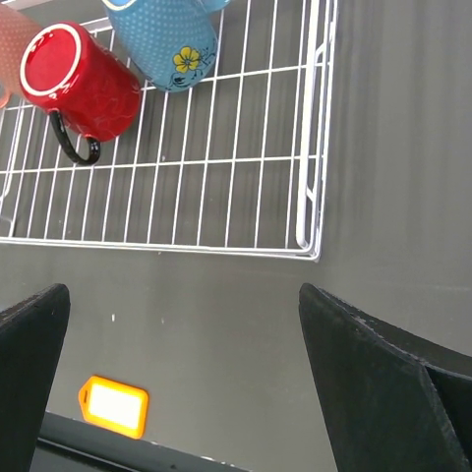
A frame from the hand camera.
Quick one: tapping the red mug @ (88, 93) to move it nearer the blue mug @ (167, 36). left or right side, as seen in the image? -> left
If the image were rotated 180 degrees, which side of the blue mug @ (167, 36) would the red mug @ (88, 93) be on, right or left? -> right
